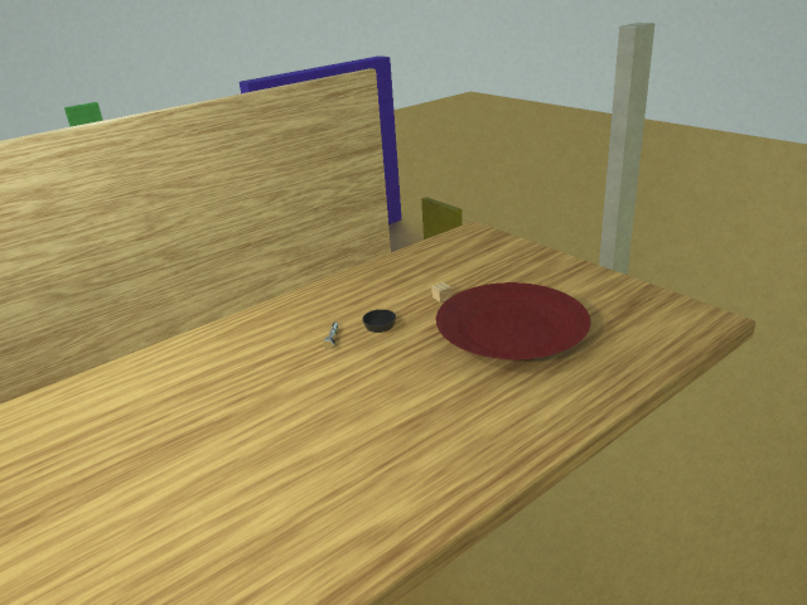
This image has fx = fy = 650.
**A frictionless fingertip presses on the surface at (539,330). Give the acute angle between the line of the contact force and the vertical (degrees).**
0

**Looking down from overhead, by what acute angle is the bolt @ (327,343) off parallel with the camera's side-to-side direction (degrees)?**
84

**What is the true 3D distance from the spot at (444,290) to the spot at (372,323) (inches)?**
5.0

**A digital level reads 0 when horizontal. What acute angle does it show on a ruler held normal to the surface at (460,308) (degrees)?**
64

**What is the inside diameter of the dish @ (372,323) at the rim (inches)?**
1.9

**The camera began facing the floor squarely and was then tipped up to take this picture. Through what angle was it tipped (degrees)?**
61

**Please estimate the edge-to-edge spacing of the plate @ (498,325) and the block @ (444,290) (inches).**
1.0

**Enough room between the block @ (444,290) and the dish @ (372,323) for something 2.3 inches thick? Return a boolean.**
true

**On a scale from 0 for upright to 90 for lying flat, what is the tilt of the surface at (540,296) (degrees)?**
64

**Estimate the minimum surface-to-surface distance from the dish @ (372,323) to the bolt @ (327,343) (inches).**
1.4

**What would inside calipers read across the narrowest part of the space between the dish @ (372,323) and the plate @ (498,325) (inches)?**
2.5

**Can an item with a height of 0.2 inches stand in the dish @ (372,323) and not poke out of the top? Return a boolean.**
true

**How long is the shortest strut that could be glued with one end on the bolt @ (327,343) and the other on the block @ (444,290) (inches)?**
6.5

